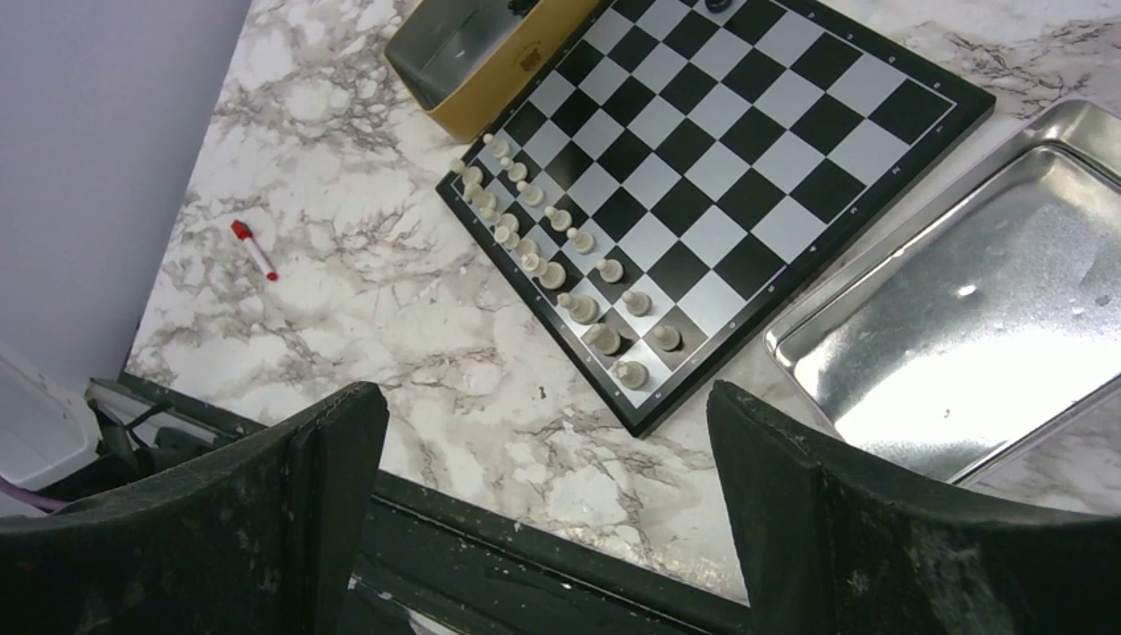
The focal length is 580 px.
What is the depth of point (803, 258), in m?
0.343
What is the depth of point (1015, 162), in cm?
31.2
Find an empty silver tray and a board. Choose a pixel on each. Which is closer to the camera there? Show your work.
Empty silver tray: pixel (978, 331), depth ≈ 30.3 cm
Board: pixel (742, 146), depth ≈ 37.6 cm
Depths: 30.3 < 37.6
Closer to the camera: empty silver tray
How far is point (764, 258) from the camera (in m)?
0.353
